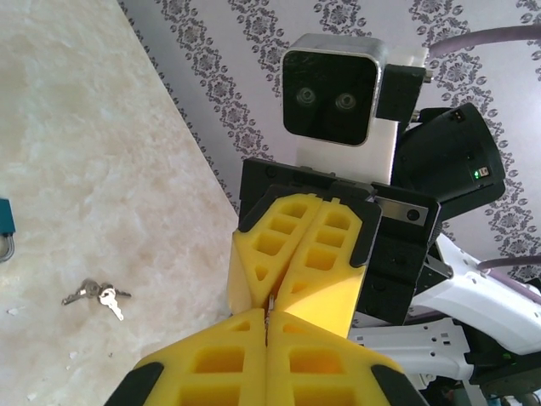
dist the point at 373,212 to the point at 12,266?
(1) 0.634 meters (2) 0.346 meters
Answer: 2
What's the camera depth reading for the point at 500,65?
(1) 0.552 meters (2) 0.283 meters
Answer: 1
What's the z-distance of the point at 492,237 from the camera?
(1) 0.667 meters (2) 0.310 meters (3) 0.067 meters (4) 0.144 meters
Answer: 1
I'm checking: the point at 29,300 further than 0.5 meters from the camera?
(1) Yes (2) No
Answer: 2
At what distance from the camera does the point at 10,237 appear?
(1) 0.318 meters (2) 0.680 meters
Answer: 1
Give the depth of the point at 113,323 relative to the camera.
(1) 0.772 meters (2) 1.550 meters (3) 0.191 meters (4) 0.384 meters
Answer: 4
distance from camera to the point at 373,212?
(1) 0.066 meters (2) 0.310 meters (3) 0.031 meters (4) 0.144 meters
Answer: 4
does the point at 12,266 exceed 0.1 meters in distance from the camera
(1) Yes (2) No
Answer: 1
